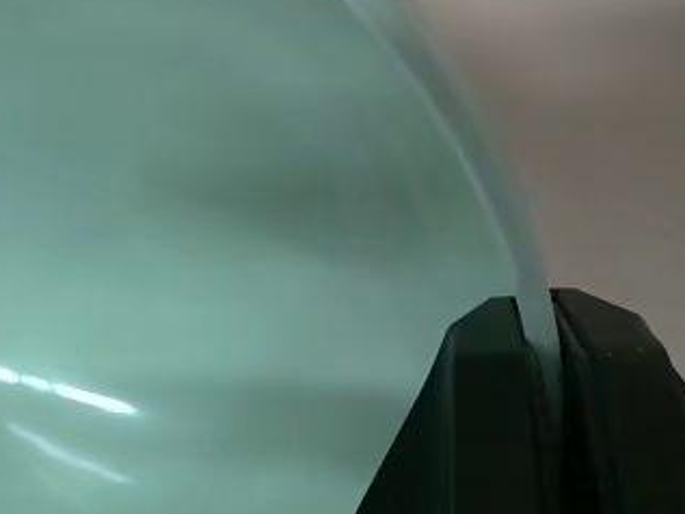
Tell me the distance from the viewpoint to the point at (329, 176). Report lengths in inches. The camera is 4.8 in from the point at (329, 176).
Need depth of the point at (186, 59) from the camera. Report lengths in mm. It's 120 mm away.
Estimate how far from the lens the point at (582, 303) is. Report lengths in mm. Roughly 86 mm.
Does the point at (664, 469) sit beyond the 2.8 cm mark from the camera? Yes.
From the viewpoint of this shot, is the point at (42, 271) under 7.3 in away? Yes.
